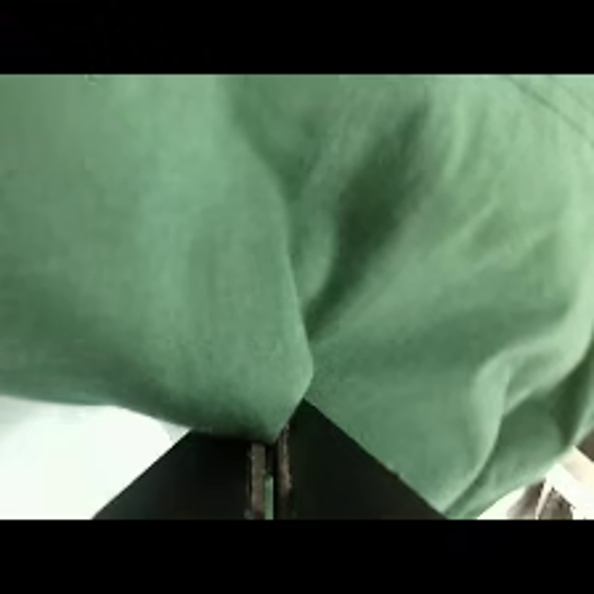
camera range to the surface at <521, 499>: 19.7in
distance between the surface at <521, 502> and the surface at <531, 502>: 0.4in
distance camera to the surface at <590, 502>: 16.4in
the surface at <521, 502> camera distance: 19.7in
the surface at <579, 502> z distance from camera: 16.5in
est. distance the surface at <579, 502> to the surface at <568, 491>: 0.4in
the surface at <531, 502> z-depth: 19.8in
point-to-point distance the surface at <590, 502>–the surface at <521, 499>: 3.5in
